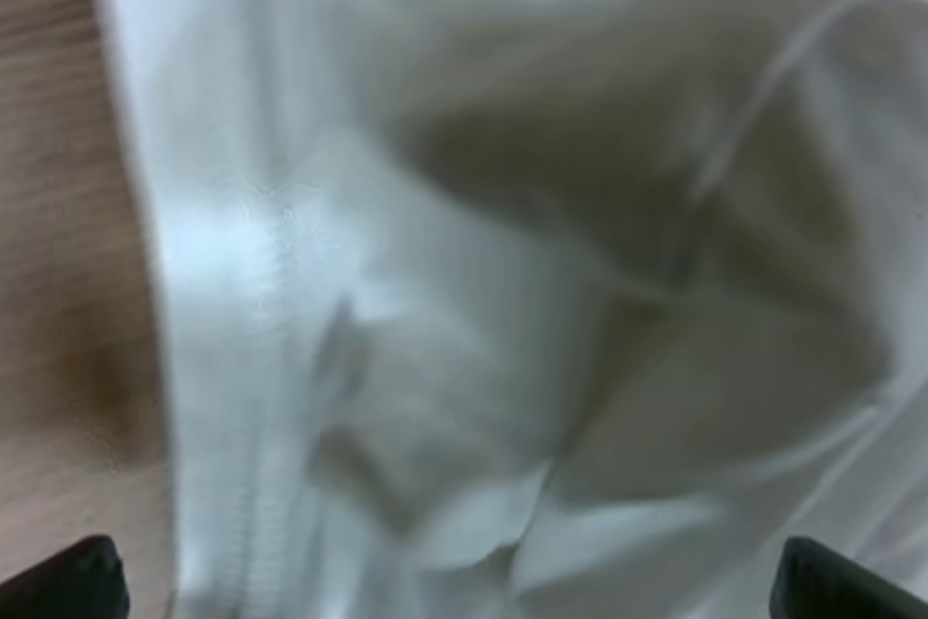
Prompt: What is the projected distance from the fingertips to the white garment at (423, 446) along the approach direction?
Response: 1.3 in.

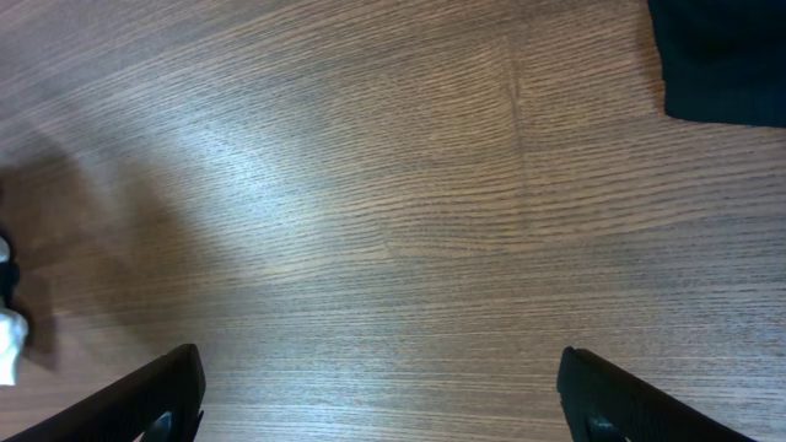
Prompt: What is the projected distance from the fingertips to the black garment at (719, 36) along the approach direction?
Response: 4.1 in.

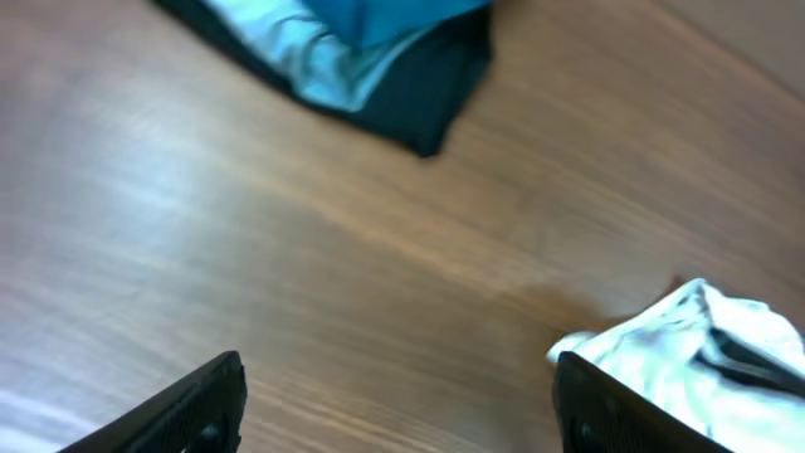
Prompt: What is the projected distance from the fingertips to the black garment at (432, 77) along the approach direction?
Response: 11.1 in.

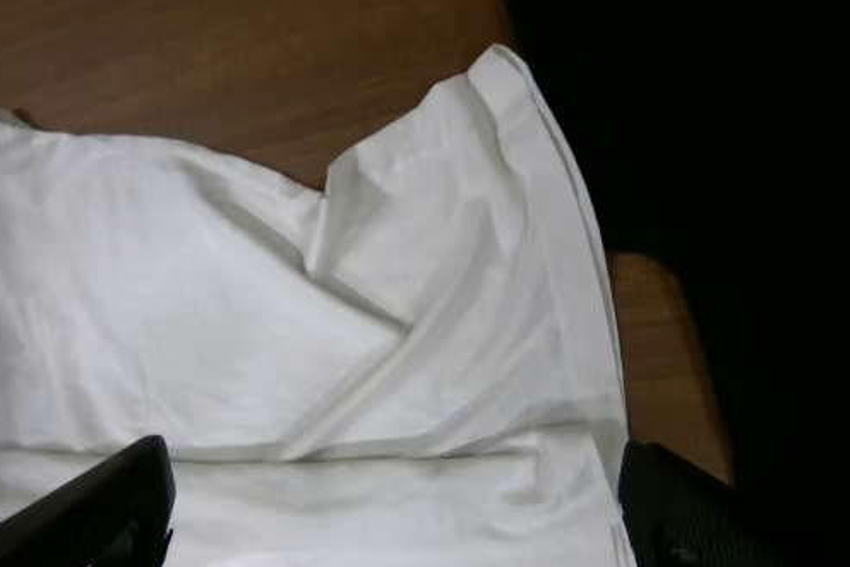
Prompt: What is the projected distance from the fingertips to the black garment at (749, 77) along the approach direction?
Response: 8.8 in.

